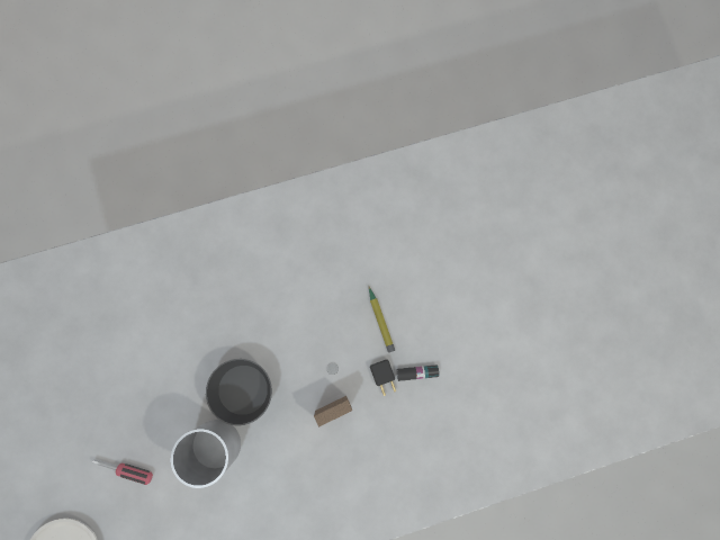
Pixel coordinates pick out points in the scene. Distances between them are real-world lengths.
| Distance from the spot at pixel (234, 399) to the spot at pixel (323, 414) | 0.171 meters |
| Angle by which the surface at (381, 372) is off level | 0° |
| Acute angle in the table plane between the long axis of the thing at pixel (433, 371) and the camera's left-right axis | 6° |
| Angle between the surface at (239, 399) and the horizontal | 0° |
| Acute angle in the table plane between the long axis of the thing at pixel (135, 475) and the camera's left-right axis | 17° |
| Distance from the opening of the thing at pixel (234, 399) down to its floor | 0.045 meters |
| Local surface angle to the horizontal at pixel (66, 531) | 1° |
